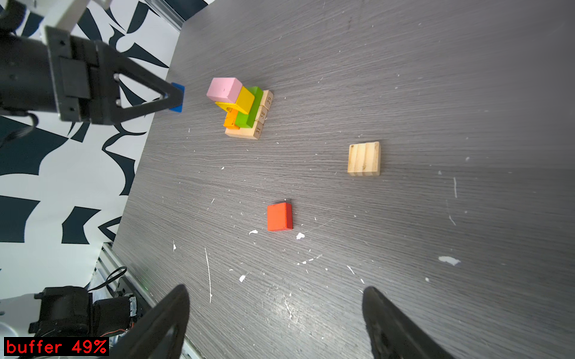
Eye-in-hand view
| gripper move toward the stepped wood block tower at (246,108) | 4.2 cm to the left / 4.1 cm up / 25.5 cm forward |
